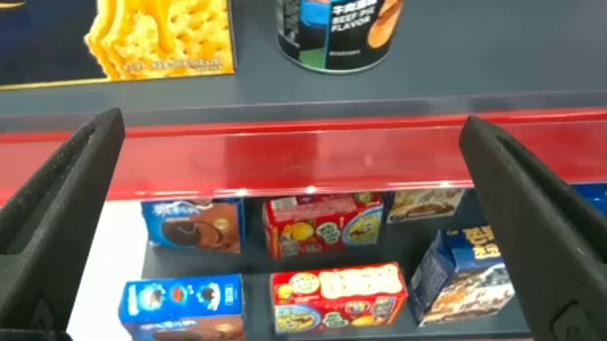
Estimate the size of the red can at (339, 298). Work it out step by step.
True size ≈ 15.9 cm
Edges: (274, 304), (406, 292)
Size in the image = √((406 - 274)² + (304 - 292)²) = 133 px
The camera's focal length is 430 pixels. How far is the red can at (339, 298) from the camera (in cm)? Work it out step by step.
Depth = focal length × true size / size in the image = 430 × 15.9 / 133 = 51.4 cm
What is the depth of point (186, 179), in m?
0.258
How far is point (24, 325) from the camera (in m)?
0.074
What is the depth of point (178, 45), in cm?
25.1
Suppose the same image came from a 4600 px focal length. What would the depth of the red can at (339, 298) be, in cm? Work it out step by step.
Depth = focal length × true size / size in the image = 4600 × 15.9 / 133 = 549.9 cm
